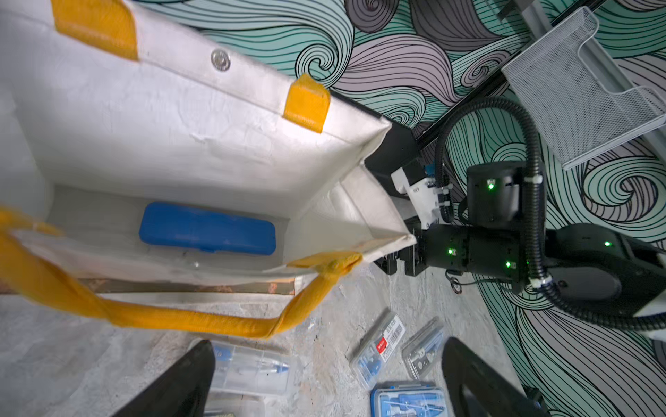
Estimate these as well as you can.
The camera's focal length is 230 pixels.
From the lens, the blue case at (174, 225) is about 27.4cm away.
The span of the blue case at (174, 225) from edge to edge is 4.8cm.
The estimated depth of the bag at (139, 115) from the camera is 17.2cm.
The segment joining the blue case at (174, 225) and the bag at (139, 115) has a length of 13.7cm.
